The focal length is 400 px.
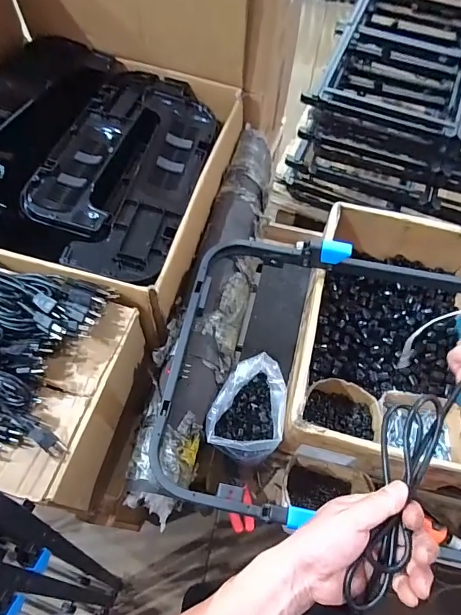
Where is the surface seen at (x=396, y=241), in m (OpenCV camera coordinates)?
(0.373, -0.139, 0.947)

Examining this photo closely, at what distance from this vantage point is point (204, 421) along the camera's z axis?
2.213 ft

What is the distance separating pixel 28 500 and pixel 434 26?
2704 millimetres

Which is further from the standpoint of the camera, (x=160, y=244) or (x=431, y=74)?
(x=431, y=74)

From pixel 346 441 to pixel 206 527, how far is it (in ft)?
2.90

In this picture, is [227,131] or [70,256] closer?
[70,256]

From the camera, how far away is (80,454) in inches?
22.49

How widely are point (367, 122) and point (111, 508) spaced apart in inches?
64.04

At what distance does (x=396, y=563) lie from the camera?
1.143 feet

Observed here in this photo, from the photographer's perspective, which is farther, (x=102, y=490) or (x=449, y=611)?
(x=449, y=611)

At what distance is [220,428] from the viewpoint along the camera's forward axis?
71.4cm

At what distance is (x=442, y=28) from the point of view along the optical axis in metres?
2.22

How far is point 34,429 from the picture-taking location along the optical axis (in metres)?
0.54

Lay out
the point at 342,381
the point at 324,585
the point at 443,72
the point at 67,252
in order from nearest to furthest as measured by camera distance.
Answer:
the point at 324,585 < the point at 67,252 < the point at 342,381 < the point at 443,72

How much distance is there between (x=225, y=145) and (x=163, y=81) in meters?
0.23

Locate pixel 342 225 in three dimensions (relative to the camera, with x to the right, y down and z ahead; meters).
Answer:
(0.249, -0.173, 0.943)

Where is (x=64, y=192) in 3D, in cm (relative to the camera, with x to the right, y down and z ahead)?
(-31.5, -20.9, 78.7)

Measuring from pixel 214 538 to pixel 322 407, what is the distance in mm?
779

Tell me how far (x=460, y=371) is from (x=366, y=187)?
1635 mm

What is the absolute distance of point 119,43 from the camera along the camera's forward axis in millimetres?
961

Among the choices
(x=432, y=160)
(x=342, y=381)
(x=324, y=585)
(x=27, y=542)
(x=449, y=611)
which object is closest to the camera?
(x=324, y=585)

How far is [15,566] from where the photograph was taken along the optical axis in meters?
0.49

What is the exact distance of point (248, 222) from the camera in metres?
0.88
